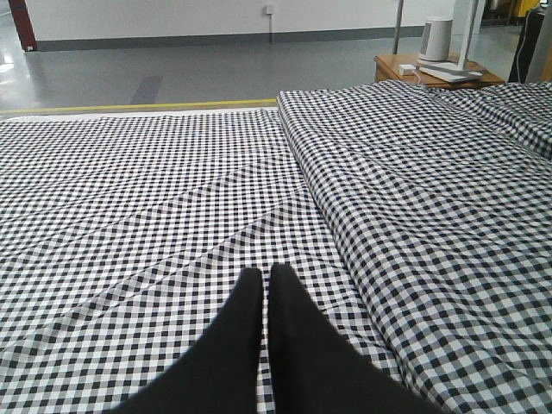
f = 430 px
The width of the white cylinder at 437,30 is 0.4 ft.
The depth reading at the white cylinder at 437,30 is 6.2 ft.
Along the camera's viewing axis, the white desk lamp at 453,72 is 5.8 ft out.
